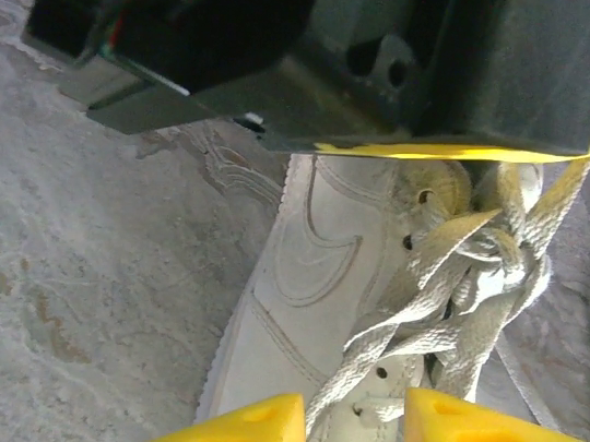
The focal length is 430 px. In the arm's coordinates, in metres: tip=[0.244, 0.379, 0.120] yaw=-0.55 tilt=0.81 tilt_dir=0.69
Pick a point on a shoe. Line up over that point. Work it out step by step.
Shoe: pixel (379, 276)
Where the gripper would land: (321, 406)
Gap right in the picture: about 0.013 m
Gap up in the picture: about 0.035 m
Picture right, in the arm's axes = (cos(yaw), sin(yaw)) = (cos(-0.55), sin(-0.55)) = (0.853, -0.523)
Picture up, in the arm's axes = (-sin(yaw), cos(yaw)) = (0.523, 0.853)
Move = gap right * picture right + gap up * picture up = 0.013 * (0.853, -0.523) + 0.035 * (0.523, 0.853) = (0.029, 0.023) m
Target = tip + move = (0.244, 0.379) + (0.029, 0.023) = (0.273, 0.402) m
Distance to move = sqrt(0.029^2 + 0.023^2) = 0.037 m
Lined up to begin with (within 0.02 m)? 0.037 >= 0.02, so no
